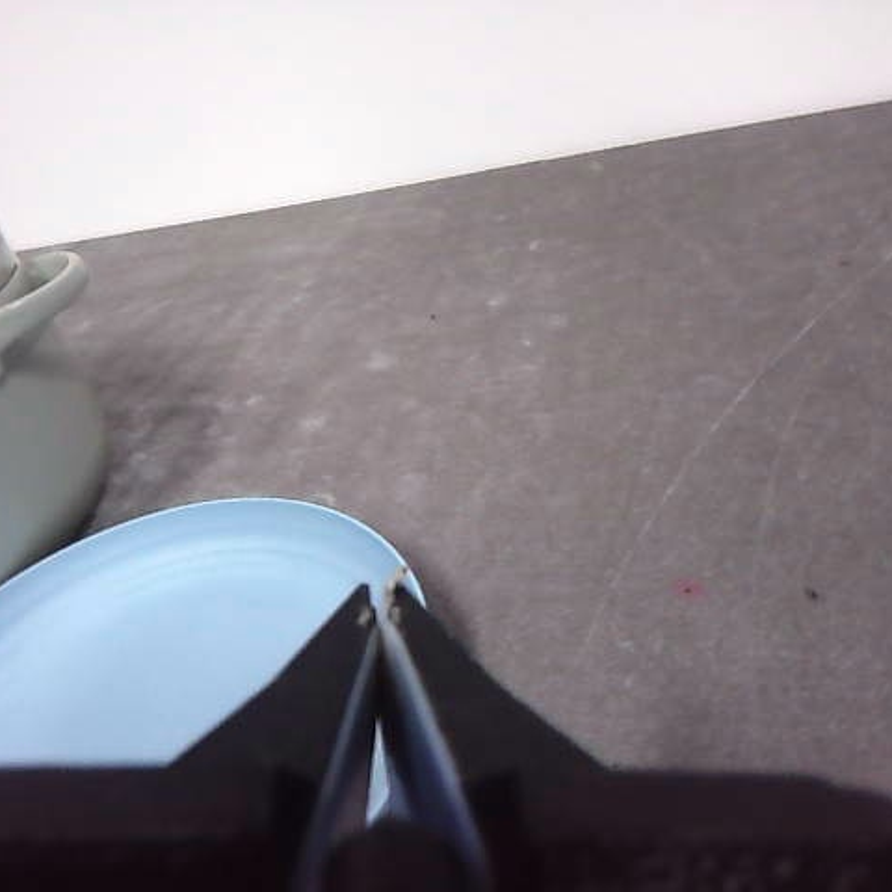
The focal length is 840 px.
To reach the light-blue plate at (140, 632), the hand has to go left.
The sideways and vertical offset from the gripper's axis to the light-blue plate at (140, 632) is 9.2 cm left and 11.3 cm down.
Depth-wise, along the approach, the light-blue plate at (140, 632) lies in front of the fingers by 16.1 cm.
